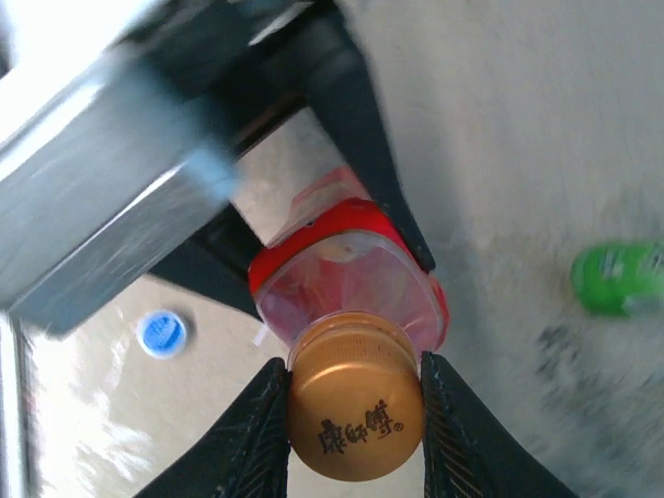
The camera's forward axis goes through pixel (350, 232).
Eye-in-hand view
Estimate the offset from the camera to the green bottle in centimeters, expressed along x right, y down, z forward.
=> (21.6, 3.4, 32.0)
